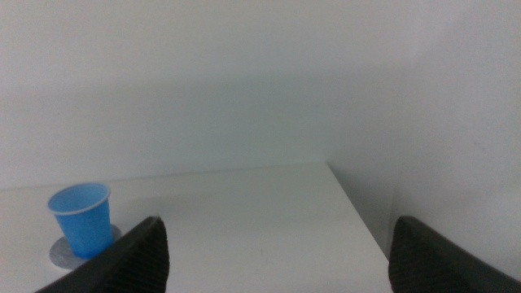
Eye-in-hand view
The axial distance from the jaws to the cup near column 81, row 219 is 268mm.
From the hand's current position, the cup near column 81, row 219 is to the left.
